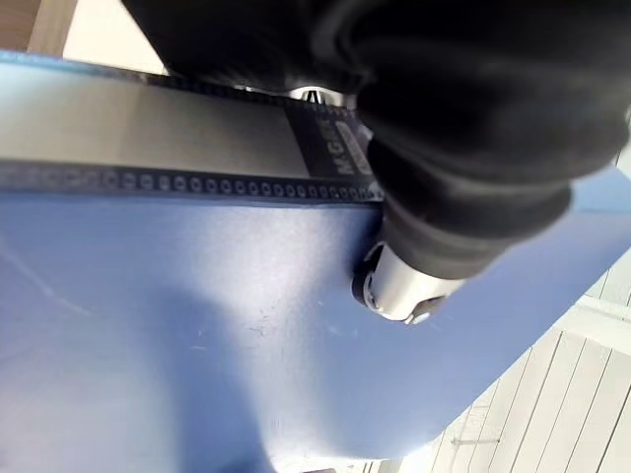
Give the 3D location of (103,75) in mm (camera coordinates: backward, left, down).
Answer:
(-83, 62, -47)

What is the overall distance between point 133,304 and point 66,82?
6.2 centimetres

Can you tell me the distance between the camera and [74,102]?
0.076 metres

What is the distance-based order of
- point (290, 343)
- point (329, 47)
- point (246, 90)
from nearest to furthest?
point (329, 47) < point (246, 90) < point (290, 343)

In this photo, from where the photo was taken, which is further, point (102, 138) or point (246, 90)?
point (246, 90)

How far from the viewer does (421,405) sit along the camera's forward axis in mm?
206

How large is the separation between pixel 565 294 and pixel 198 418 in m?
0.189

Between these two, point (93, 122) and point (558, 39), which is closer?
point (558, 39)

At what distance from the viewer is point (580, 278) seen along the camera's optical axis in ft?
0.480

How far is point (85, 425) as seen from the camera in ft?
0.389

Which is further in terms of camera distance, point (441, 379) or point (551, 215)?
point (441, 379)

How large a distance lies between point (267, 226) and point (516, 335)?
0.164 m

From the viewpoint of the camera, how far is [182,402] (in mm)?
125

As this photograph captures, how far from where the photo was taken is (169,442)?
0.472 feet

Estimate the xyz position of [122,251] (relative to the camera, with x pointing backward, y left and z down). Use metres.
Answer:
(-0.075, 0.051, 0.002)

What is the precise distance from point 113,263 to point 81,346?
3.7 cm

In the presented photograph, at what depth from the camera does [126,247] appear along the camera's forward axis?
7.5 cm

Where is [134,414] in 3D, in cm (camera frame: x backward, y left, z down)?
(-12.1, 7.7, 6.9)

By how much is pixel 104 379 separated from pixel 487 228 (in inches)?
5.08

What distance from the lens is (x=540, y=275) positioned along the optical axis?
13.5 cm

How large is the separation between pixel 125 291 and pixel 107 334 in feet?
0.067

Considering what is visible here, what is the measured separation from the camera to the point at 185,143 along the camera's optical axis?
0.080 metres

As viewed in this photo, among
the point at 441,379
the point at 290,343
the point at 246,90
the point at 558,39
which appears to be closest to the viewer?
the point at 558,39
